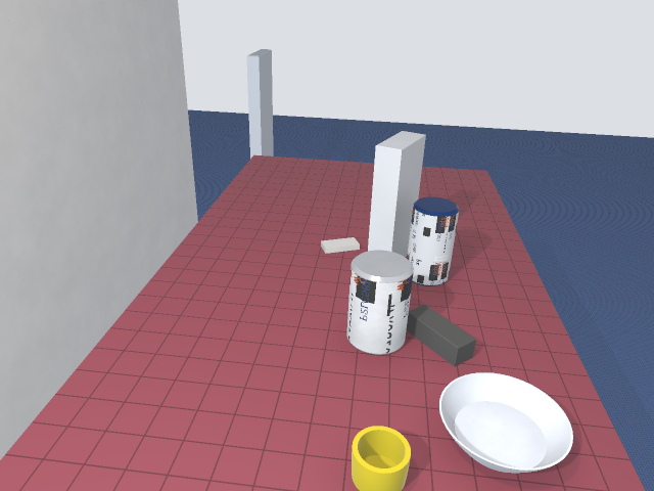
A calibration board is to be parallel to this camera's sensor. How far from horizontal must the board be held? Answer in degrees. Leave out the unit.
63
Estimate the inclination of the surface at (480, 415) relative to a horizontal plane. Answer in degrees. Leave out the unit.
0
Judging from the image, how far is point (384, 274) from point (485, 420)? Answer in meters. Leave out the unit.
0.18
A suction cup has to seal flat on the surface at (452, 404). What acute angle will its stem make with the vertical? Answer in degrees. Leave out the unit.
54
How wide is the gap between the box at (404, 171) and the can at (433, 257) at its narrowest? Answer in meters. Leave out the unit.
0.02
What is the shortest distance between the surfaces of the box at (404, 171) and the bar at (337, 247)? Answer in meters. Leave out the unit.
0.04
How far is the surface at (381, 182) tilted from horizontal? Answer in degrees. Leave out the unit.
90
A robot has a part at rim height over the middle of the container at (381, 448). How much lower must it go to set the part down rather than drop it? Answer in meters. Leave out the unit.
0.03
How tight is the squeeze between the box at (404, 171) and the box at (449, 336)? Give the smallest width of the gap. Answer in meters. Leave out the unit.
0.13
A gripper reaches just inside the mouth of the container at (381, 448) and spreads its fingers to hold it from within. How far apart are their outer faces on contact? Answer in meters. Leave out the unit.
0.04
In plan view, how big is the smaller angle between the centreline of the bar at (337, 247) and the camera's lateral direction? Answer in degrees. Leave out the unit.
17
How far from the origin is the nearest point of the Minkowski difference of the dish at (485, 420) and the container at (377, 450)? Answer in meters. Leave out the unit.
0.04
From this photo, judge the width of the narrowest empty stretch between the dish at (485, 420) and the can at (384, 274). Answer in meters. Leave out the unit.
0.09
